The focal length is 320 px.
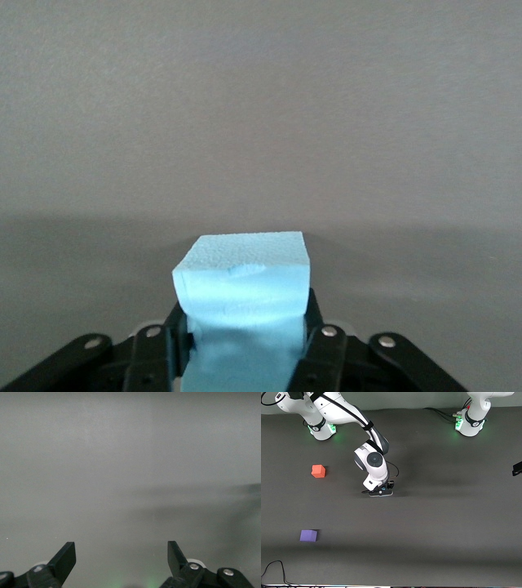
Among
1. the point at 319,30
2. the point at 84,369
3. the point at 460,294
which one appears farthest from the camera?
the point at 460,294

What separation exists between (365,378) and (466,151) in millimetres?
149

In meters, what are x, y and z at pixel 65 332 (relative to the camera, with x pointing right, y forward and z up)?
(-0.124, 0.196, -0.085)

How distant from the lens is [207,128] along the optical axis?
18.2cm

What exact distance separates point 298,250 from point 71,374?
0.105m

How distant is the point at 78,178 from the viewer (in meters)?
0.184

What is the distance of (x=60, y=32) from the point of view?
174 mm

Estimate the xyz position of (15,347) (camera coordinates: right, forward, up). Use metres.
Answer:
(-0.156, 0.197, -0.094)

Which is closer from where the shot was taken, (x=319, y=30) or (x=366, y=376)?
(x=366, y=376)

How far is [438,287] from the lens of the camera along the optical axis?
196 mm

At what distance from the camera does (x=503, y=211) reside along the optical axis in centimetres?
19.1

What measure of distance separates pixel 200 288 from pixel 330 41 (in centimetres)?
14.8

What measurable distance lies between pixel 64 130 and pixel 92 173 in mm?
29

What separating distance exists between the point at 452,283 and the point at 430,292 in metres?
0.015

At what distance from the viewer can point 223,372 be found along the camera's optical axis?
14.0 centimetres

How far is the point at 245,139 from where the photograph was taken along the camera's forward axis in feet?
0.600

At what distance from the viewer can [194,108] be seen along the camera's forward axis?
0.592 ft

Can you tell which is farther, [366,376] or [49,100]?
[49,100]

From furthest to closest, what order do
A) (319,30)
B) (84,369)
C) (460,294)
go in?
1. (460,294)
2. (319,30)
3. (84,369)

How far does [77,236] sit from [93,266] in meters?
0.021

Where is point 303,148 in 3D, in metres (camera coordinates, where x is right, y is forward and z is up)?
(0.023, 0.184, 0.029)

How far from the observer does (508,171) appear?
18.8 centimetres
